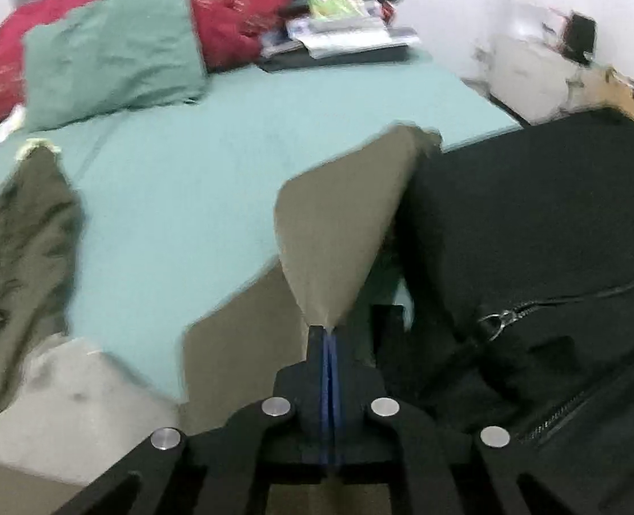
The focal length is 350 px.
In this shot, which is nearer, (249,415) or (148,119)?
(249,415)

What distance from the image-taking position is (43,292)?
0.816 feet

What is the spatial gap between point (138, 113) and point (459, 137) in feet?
1.91

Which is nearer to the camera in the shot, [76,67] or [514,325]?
[514,325]

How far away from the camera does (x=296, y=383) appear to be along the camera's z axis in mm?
91

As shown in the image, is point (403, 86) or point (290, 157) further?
point (403, 86)

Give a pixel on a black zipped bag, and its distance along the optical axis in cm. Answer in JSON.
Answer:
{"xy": [585, 281], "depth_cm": 14.6}

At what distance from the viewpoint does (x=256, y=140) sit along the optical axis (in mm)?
463

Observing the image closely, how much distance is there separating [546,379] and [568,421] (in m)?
0.02

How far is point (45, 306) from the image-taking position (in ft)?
0.79

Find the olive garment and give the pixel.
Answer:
(345, 224)

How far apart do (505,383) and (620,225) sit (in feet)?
0.42

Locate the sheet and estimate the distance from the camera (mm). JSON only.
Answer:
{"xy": [191, 190], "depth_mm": 391}

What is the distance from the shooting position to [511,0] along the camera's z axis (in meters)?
1.13

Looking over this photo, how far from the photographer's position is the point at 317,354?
0.10 m

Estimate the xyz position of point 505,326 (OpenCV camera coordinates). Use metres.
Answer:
(0.089, 0.033, 0.148)

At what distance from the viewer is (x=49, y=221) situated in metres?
0.30

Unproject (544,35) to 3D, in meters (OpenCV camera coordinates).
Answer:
(1.090, -1.070, 1.181)

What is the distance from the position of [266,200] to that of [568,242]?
29.0 centimetres

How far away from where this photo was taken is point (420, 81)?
24.60 inches
